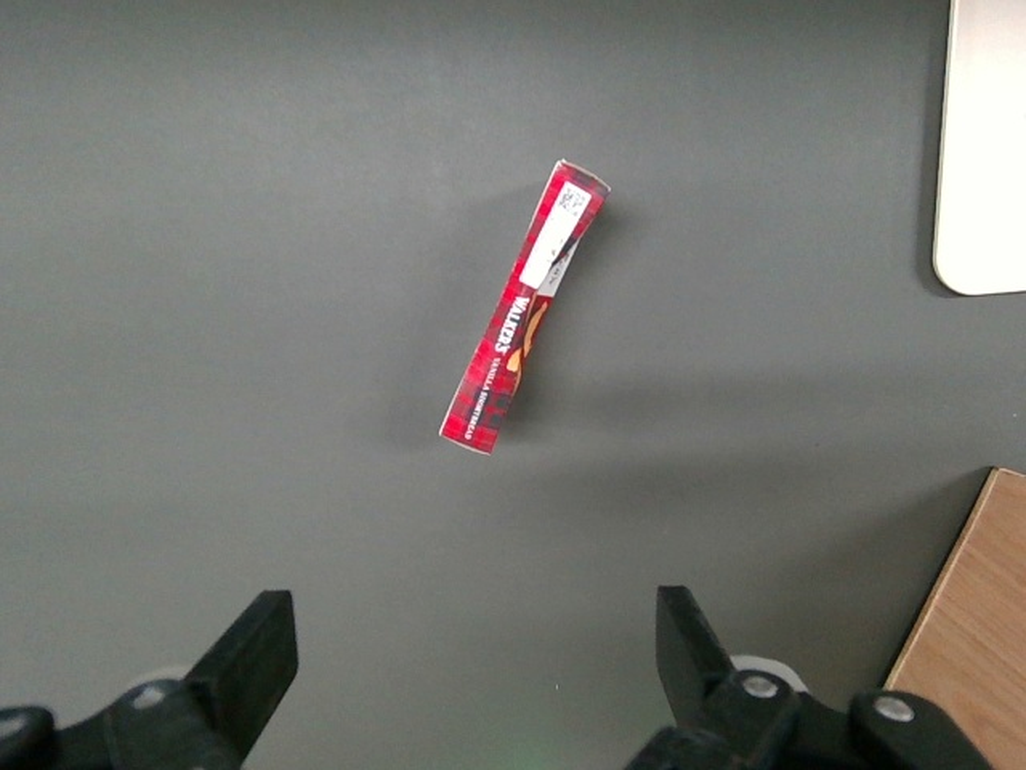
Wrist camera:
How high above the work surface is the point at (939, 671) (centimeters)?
5.6 cm.
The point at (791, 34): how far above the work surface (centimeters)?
0.0 cm.
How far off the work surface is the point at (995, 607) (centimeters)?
7.5 cm.
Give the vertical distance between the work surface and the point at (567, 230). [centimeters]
10.4 cm.
